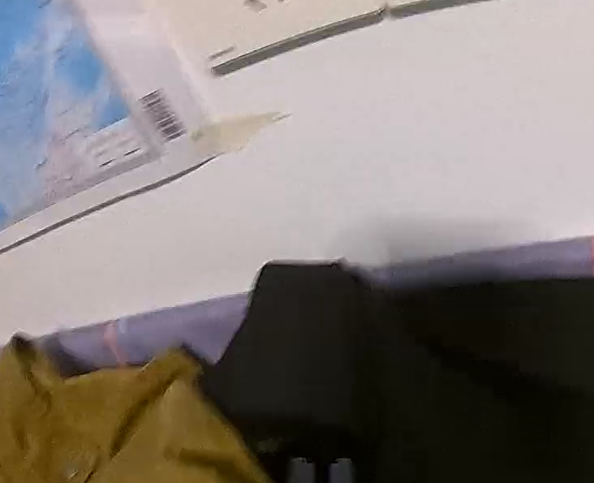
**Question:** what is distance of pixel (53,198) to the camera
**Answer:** ~291 mm

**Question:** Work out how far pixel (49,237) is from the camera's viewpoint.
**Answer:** ~315 mm

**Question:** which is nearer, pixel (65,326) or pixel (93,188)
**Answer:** pixel (93,188)

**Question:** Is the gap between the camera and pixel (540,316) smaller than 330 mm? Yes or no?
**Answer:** yes

